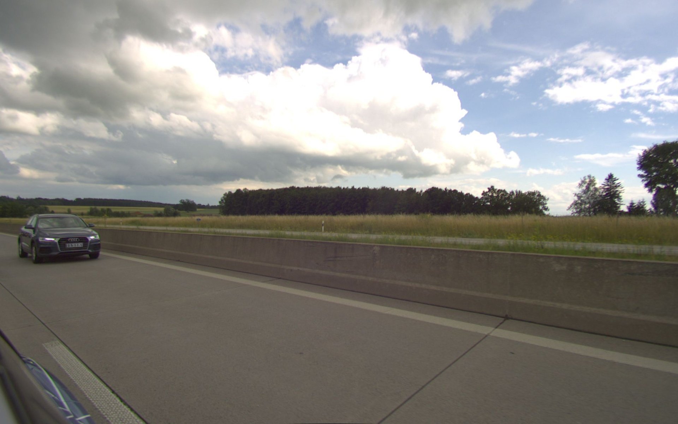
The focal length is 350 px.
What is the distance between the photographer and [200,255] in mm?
10695

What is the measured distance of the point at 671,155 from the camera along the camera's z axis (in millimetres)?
26560

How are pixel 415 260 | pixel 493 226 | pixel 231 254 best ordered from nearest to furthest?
pixel 415 260 < pixel 231 254 < pixel 493 226

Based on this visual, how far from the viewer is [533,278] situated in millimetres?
4814

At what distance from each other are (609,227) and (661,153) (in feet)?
31.8

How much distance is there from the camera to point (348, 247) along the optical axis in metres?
7.01

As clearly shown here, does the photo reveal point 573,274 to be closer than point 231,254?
Yes

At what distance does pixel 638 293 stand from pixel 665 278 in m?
0.30

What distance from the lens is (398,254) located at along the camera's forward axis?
247 inches

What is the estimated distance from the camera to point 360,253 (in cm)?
680

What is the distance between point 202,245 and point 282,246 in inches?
142

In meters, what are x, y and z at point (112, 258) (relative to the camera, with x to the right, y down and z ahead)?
(-7.89, 1.65, 12.54)

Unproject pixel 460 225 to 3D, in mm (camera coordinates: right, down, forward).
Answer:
(10053, 1179, 28026)

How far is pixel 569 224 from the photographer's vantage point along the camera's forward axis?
24.5 metres

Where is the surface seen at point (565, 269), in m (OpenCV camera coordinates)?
(3.04, 0.74, 4.61)

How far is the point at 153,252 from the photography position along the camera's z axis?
12.7 meters

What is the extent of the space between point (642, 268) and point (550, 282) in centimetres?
95

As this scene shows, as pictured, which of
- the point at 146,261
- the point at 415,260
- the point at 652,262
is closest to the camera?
the point at 652,262

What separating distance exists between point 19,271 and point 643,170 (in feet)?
126

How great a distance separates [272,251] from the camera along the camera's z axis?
8.54 m

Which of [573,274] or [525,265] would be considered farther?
[525,265]

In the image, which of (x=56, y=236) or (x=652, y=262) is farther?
(x=56, y=236)

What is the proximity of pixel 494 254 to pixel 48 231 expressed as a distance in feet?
54.0
